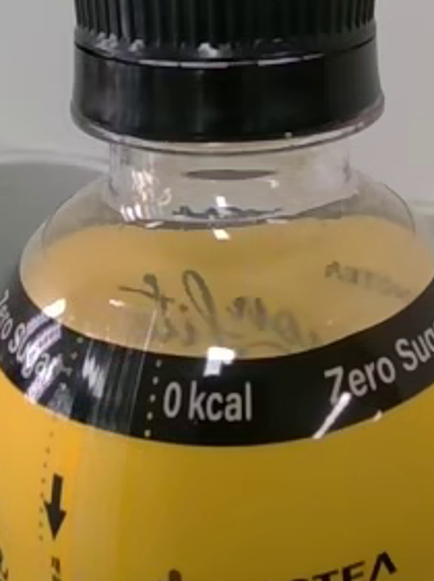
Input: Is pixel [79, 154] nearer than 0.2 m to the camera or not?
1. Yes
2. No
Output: 2
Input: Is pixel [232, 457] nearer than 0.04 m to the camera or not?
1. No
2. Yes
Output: 1
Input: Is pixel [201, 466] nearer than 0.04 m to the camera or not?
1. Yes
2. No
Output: 2
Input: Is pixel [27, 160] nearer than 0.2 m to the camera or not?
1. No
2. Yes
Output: 1
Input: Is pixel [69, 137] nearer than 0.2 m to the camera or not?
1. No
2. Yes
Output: 1
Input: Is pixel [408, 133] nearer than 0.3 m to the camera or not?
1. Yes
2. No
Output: 2
